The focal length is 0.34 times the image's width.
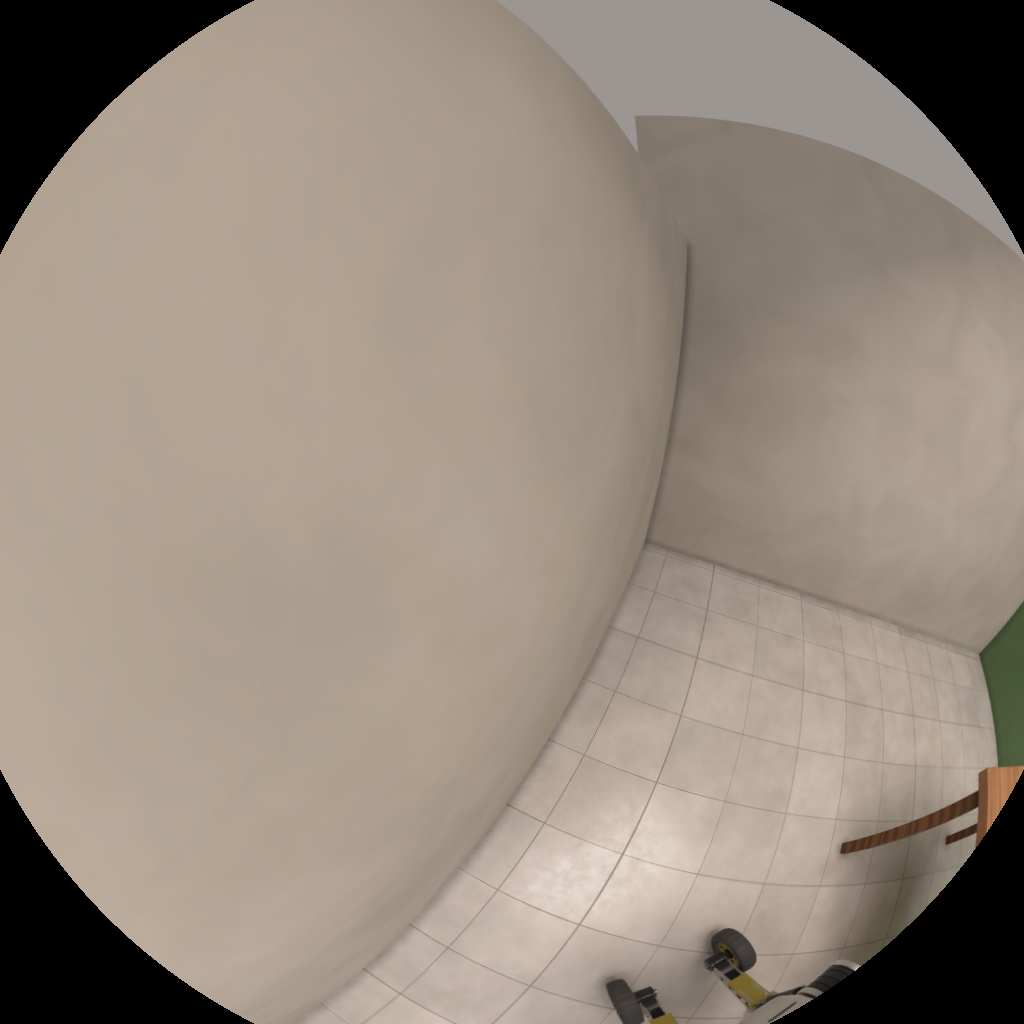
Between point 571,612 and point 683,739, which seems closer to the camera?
point 571,612

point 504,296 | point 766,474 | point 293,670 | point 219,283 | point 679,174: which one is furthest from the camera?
point 766,474

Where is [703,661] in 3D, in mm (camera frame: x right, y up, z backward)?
(855, -668, -1280)

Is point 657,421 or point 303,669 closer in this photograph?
point 303,669

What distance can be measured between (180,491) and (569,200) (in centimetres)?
32.9

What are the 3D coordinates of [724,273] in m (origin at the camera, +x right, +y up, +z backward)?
(0.863, 0.969, -0.979)

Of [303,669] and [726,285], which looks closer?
[303,669]

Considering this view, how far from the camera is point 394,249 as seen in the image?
11.1 cm

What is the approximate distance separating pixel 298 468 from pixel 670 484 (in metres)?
1.80

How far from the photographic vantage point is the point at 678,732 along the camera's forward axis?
1.04 m

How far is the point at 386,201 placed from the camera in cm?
9.6

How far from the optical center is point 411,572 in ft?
0.62

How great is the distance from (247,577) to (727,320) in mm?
1626

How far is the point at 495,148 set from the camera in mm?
123

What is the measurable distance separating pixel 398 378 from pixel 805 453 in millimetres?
1741

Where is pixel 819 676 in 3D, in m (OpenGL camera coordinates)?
(1.490, -0.797, -1.063)

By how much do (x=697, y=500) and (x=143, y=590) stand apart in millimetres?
1896

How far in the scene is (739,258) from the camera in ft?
2.97

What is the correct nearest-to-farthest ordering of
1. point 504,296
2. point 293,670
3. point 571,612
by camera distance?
point 293,670, point 504,296, point 571,612

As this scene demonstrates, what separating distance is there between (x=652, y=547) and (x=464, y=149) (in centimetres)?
201.9

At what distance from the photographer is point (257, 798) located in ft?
0.35

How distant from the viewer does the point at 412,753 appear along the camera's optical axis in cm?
24.6

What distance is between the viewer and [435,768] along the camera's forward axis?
298 millimetres
